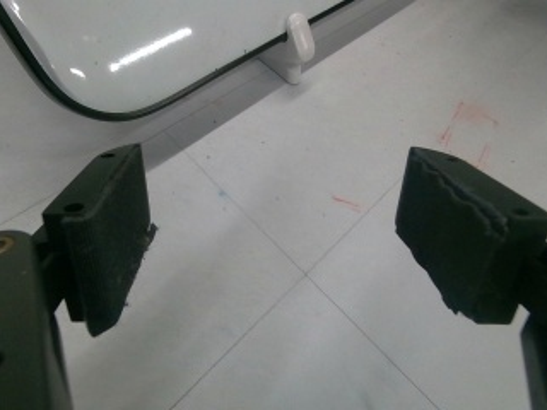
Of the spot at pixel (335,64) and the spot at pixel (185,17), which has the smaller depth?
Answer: the spot at pixel (185,17)
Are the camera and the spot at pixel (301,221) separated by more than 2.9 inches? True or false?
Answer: true
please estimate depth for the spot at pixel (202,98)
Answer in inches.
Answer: about 7.4 inches
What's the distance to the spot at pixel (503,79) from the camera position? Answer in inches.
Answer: about 9.9 inches
